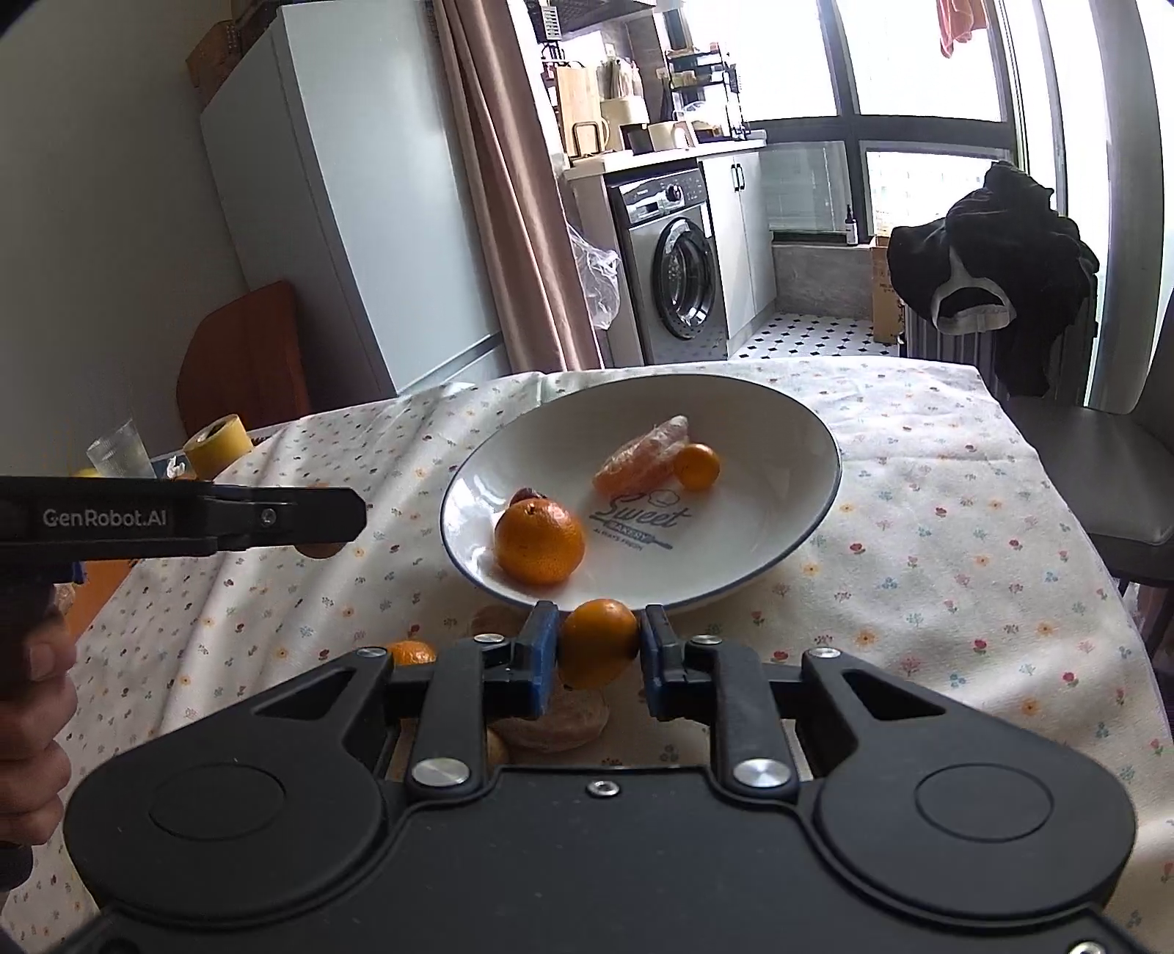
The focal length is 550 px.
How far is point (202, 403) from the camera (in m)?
1.027
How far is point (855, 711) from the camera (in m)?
0.065
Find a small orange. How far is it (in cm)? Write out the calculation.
Location: (598, 641)
Edges: (598, 599), (598, 688)
Size in the image = 688 - 599 = 89 px
Physical size ≈ 2.1 cm
Depth = focal length · physical size / size in the image = 550 · 2.1 / 89 = 13.0 cm
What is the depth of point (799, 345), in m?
2.241
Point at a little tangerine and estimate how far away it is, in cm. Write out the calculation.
Location: (695, 466)
Edges: (679, 450), (713, 484)
Size in the image = √((713 - 679)² + (484 - 450)²) = 48 px
Physical size ≈ 2.6 cm
Depth = focal length · physical size / size in the image = 550 · 2.6 / 48 = 29.8 cm
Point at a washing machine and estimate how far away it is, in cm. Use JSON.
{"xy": [678, 263], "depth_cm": 174.3}
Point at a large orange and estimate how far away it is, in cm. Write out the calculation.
Location: (539, 541)
Edges: (499, 518), (577, 567)
Size in the image = √((577 - 499)² + (567 - 518)²) = 92 px
Physical size ≈ 4.3 cm
Depth = focal length · physical size / size in the image = 550 · 4.3 / 92 = 25.7 cm
